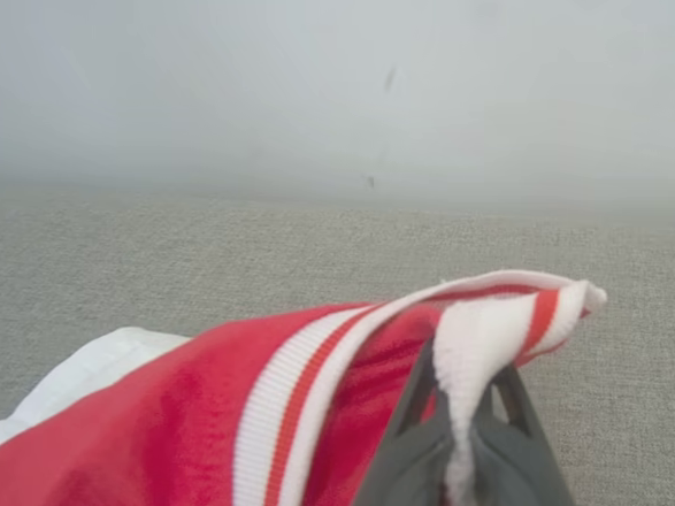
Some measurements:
Could you tell me how far apart the spot at pixel (176, 301) and the spot at pixel (160, 232) really are, in inches? Return JSON.
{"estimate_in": 1.7}

What's the camera's distance to the spot at pixel (269, 24), in inches? Return JSON.
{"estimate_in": 14.1}

Which is nearest the camera out of the spot at pixel (92, 82) and the spot at pixel (160, 232)? Return JSON.
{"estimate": "spot at pixel (160, 232)"}

Does the spot at pixel (144, 123) lie farther from the camera than the spot at pixel (285, 215)? Return JSON.
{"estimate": true}

